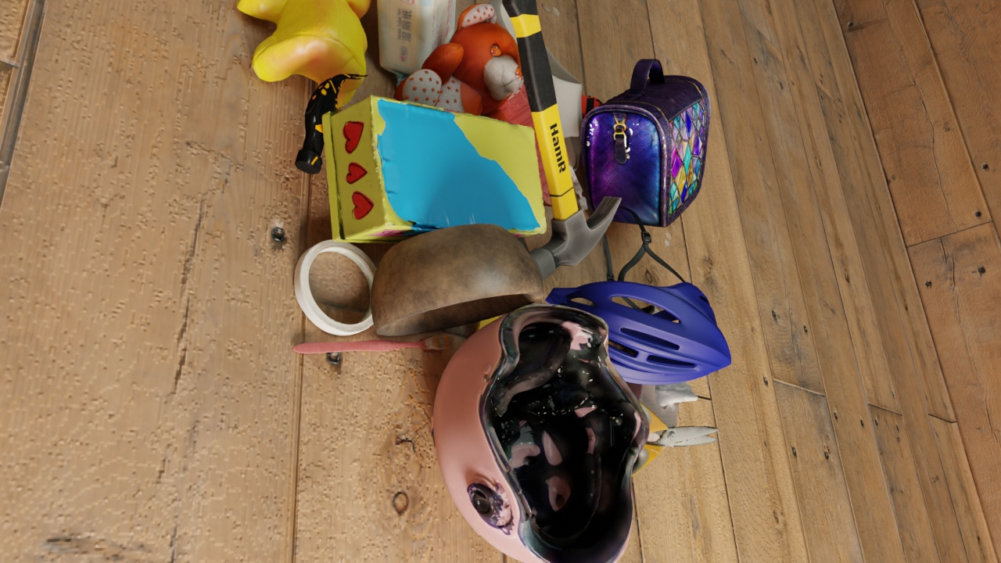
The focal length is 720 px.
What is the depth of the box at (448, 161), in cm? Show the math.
Opposite edges: (326, 171), (538, 162)
Real size ≈ 20.5 cm
Apparent size = √((538 − 326)² + (171 − 162)²) = 212 px
Depth = focal length × real size / apparent size = 720 × 20.5 / 212 = 69.6 cm
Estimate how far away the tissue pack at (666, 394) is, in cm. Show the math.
Opposite edges: (646, 304), (675, 426)
Real size ≈ 17.5 cm
Apparent size = √((675 − 646)² + (426 − 304)²) = 125 px
Depth = focal length × real size / apparent size = 720 × 17.5 / 125 = 100.8 cm
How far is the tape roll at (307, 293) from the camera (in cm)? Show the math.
Opposite edges: (333, 240), (333, 335)
Real size ≈ 9.0 cm
Apparent size = 335 − 240 = 95 px
Depth = focal length × real size / apparent size = 720 × 9.0 / 95 = 68.2 cm
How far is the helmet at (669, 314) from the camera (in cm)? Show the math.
Opposite edges: (546, 298), (730, 363)
Real size ≈ 24.8 cm
Apparent size = √((730 − 546)² + (363 − 298)²) = 195 px
Depth = focal length × real size / apparent size = 720 × 24.8 / 195 = 91.6 cm
